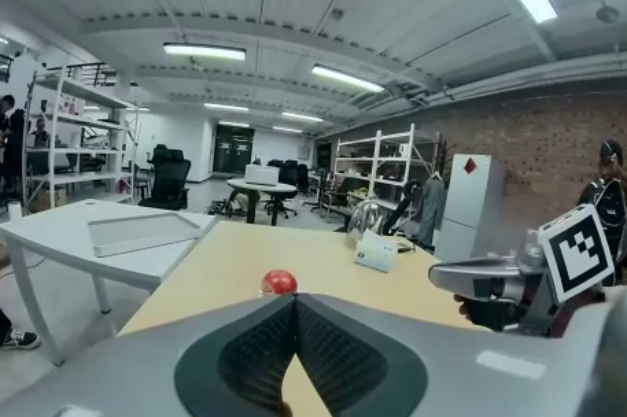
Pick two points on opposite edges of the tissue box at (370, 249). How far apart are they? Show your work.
Physical size ≈ 13.6 cm
Edge pixels: (357, 245), (395, 257)
Size in pixels = sqrt((395 - 357)^2 + (257 - 245)^2) = 40 px
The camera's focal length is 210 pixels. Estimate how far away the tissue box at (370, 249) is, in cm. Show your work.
Distance = focal length * physical size / size in pixels = 210 * 13.6 / 40 = 71.4 cm
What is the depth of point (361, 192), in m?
4.576
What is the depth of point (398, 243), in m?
0.952
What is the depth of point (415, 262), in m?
0.751
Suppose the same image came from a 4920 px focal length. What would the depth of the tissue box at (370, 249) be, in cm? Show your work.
Distance = focal length * physical size / size in pixels = 4920 * 13.6 / 40 = 1672.8 cm
